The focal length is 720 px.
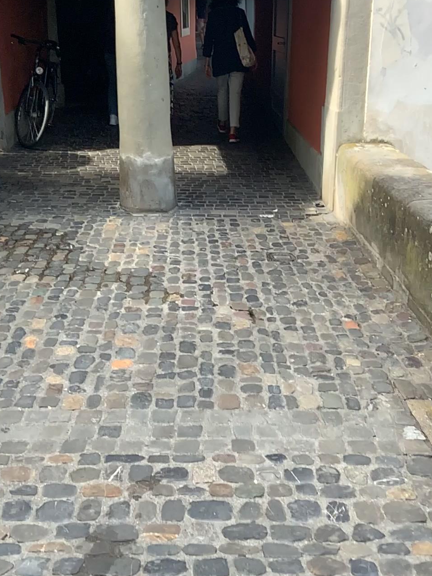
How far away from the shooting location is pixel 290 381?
3.23 meters

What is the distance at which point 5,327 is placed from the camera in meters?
3.71

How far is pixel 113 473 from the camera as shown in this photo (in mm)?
2576

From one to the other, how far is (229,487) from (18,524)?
70 cm

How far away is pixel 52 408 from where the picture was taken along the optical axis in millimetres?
2989

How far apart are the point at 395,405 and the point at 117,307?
1627mm

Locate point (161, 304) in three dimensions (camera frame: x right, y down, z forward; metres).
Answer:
(-0.30, 0.09, 4.00)

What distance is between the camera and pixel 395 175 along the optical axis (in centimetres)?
460

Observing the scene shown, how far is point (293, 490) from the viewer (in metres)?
2.51

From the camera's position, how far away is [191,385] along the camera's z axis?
3190 mm

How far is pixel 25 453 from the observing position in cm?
269

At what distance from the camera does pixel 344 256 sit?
15.7 ft

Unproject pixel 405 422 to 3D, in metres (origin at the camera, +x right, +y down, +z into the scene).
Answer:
(0.78, 0.56, 2.95)

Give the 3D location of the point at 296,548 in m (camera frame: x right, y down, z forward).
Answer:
(0.25, 0.81, 2.24)
